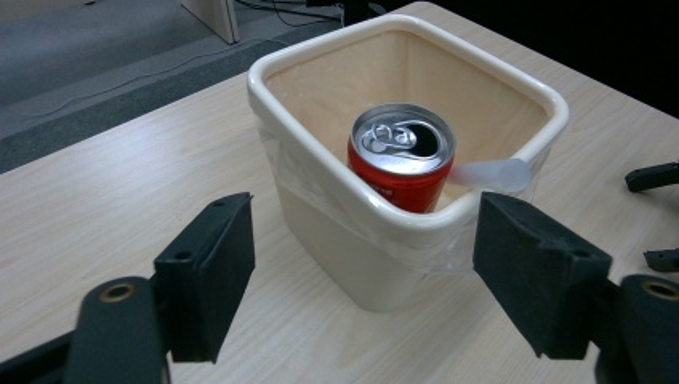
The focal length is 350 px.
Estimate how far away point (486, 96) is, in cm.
25.3
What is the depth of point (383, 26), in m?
0.266
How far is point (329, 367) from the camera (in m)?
0.252
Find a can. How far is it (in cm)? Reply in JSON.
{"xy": [401, 157], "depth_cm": 17.2}
